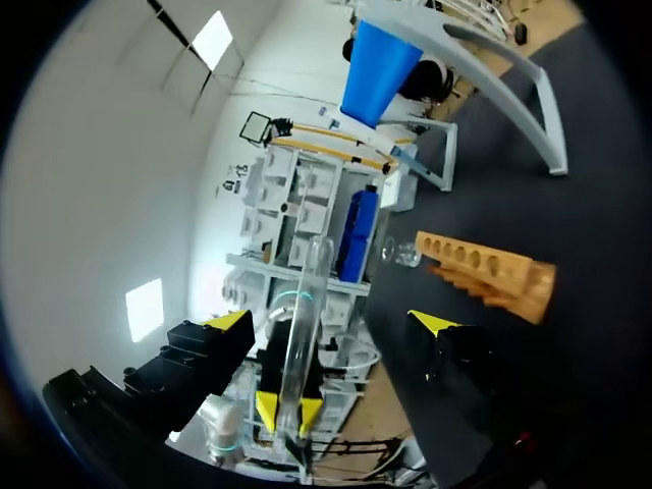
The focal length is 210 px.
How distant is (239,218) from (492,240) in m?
2.546

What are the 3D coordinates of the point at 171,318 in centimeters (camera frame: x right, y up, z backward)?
(-212.7, -108.0, -215.3)

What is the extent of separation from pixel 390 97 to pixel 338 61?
2982 millimetres

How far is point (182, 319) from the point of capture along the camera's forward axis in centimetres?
246.0

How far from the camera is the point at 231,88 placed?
2212 millimetres

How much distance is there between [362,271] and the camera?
195.9cm

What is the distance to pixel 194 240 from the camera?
2.418m

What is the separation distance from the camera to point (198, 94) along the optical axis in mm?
1640

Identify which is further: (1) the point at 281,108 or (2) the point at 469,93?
(1) the point at 281,108

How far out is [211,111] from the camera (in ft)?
6.693

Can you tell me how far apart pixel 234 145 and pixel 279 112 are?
68.8 cm

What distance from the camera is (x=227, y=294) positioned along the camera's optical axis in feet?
6.428

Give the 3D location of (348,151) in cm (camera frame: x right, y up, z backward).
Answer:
(21.1, 98.6, -231.1)

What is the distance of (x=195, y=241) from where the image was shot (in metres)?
2.421

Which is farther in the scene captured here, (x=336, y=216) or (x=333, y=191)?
(x=336, y=216)

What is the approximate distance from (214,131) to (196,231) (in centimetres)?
133.6

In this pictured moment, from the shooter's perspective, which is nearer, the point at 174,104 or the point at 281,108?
the point at 174,104

